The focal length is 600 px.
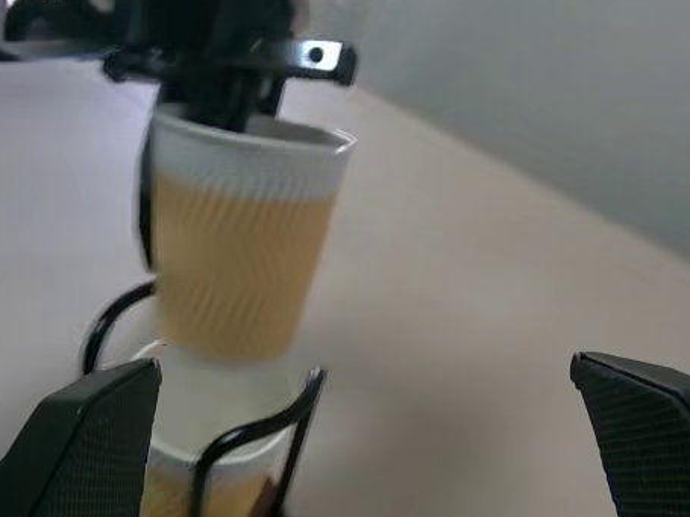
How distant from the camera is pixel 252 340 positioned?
21.9 cm

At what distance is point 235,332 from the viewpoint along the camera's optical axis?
0.705 feet

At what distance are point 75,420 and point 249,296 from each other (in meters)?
0.14

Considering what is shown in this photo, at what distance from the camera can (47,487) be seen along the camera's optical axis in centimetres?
6.0

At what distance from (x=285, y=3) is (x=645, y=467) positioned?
0.641ft

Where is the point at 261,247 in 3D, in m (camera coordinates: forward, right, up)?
(0.200, -0.028, 0.003)

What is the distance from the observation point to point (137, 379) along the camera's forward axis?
0.09 metres

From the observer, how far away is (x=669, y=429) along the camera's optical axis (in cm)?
7.9

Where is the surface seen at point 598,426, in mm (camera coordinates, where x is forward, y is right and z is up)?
(98, 41, -28)

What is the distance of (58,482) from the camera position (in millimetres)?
62

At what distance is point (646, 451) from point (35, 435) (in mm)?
81

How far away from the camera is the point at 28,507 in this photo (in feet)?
0.19

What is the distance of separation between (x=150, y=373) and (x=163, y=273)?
0.12 metres

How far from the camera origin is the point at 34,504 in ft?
0.19

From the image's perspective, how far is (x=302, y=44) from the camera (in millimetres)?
201

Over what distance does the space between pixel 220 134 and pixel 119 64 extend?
0.07 metres

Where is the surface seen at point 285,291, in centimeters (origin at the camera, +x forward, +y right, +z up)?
(21.5, -2.2, -1.2)
